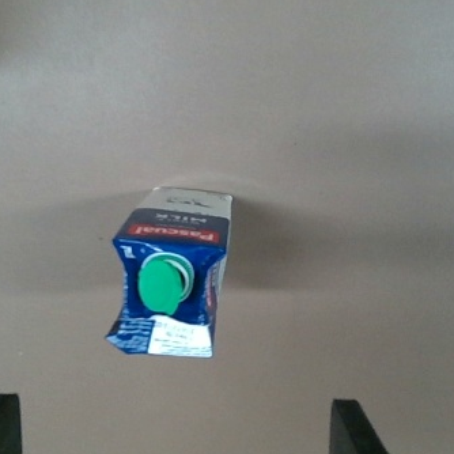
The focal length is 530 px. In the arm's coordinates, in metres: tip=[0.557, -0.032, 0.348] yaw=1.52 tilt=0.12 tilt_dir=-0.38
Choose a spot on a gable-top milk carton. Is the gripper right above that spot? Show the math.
Gable-top milk carton: pixel (167, 276)
Where the gripper would land: (202, 279)
Offset right in the image ≈ -0.020 m
Offset up in the image ≈ 0.004 m
Image right, in the arm's axes = (cos(yaw), sin(yaw)) = (cos(1.52), sin(1.52)) = (0.051, 0.999)
Image up, in the arm's axes = (-sin(yaw), cos(yaw)) = (-0.999, 0.051)
Move = offset right · image right + offset up · image up = -0.020 · (0.051, 0.999) + 0.004 · (-0.999, 0.051) = (-0.005, -0.020) m
Goal = tip + move = (0.557, -0.032) + (-0.005, -0.020) = (0.552, -0.052) m
Length of the move = √((-0.005)² + (-0.020)²) = 0.021 m
Lined up (within 0.02 m)? 0.021 ≥ 0.02, so no
